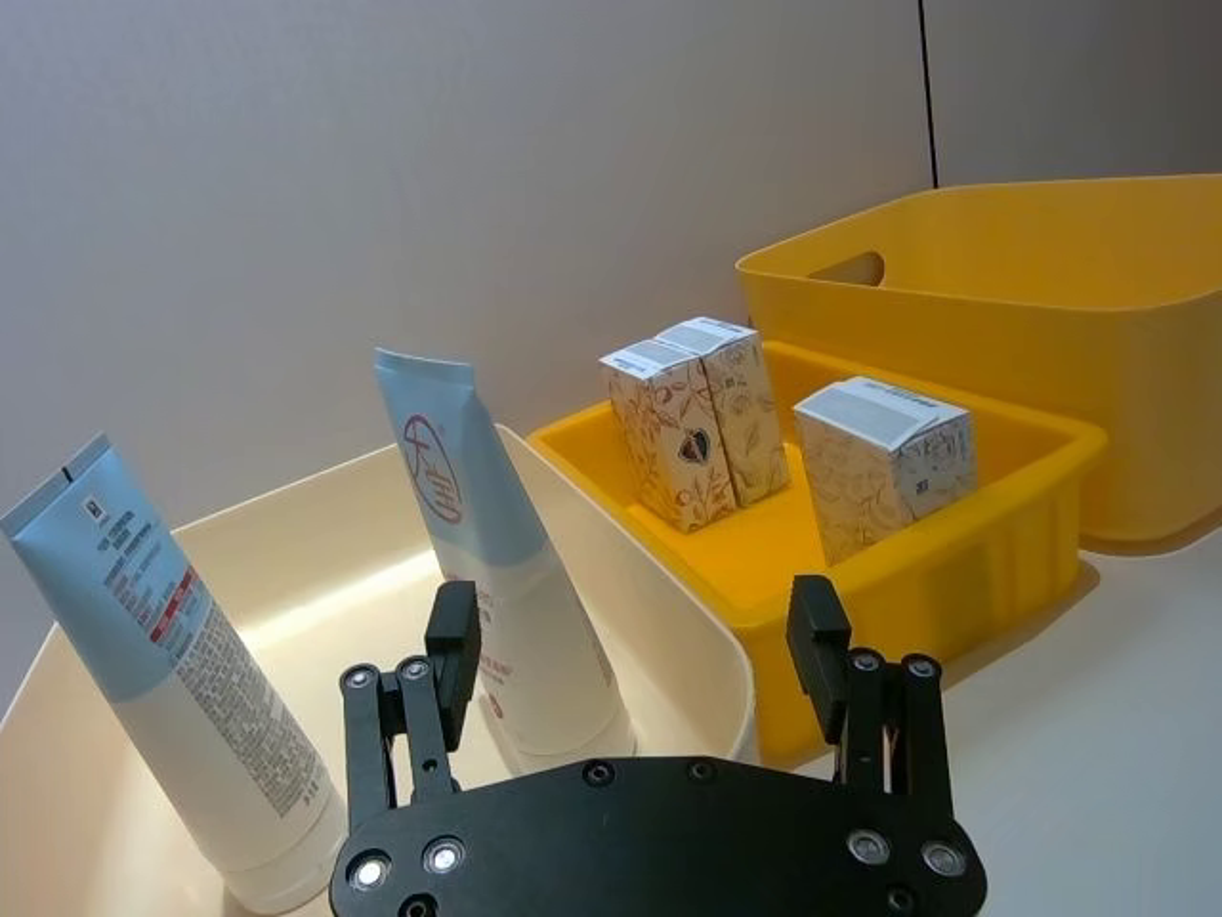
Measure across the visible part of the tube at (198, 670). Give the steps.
Real size: about 4.6 cm
Opposite edges: (120, 723), (241, 642)
Size in the image = sqrt((241 - 120)^2 + (723 - 642)^2) = 146 px
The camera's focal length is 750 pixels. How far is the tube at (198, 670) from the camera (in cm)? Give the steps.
Depth = focal length * real size / size in the image = 750 * 4.6 / 146 = 23.6 cm
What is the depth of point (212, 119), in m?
0.387
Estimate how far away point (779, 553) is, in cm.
39.8
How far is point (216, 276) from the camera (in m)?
0.410
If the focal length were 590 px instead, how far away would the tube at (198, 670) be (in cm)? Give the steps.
Depth = focal length * real size / size in the image = 590 * 4.6 / 146 = 18.6 cm
